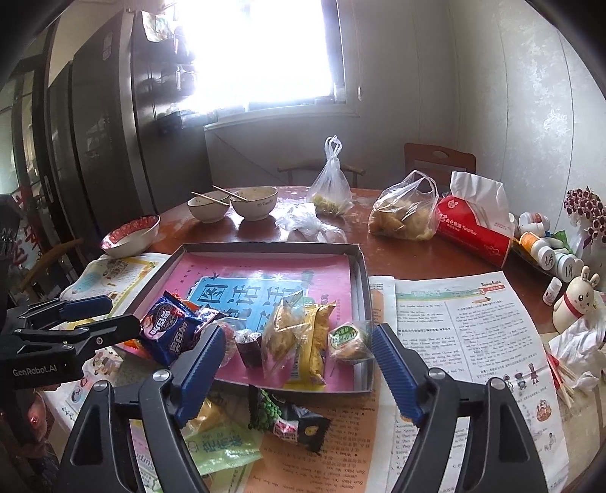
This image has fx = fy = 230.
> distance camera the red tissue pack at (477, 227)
The estimated depth of the red tissue pack at (477, 227) from the camera is 34.3 cm.
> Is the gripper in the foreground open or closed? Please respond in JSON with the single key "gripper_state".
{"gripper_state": "open"}
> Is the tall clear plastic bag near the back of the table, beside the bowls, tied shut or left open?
Tied shut.
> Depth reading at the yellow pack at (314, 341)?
The camera sees the yellow pack at (314, 341) at a depth of 21.1 cm.
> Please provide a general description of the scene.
The photo shows an indoor dining area with a reddish-brown table partly covered by newspapers, on which a dark-rimmed tray with a pink base holds several packaged snacks. Bowls, plastic bags, a tissue pack, bottles and a rabbit figurine are arranged around it. Black gripper fingers with blue pads extend into the foreground, and a bright window and a dark refrigerator are visible in the background.
